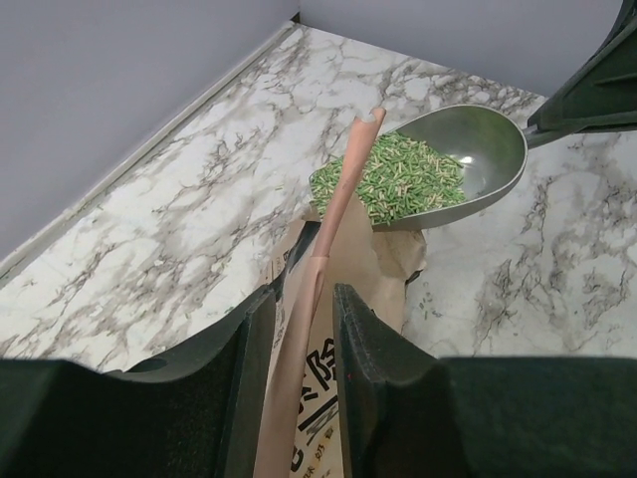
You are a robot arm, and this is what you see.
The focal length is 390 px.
1. What's the distance between the spot at pixel 374,250 and the spot at pixel 192,27, in inches? Roughly is fine.
21
2. What is the depth value of the spot at pixel 454,81, in inches? Roughly is fine.
24
3. Depth order question: does the spot at pixel 340,93 come after the spot at pixel 374,250 going away from the camera? Reply YES or NO.
YES
4. delta depth the spot at pixel 6,255 vs the spot at pixel 504,145, in inches? Roughly is fine.
10
5. For this image, determine the depth of the spot at pixel 192,27. Measure in inches. Roughly is fine.
23
6. the depth at the spot at pixel 266,73, in inches? Roughly is fine.
26
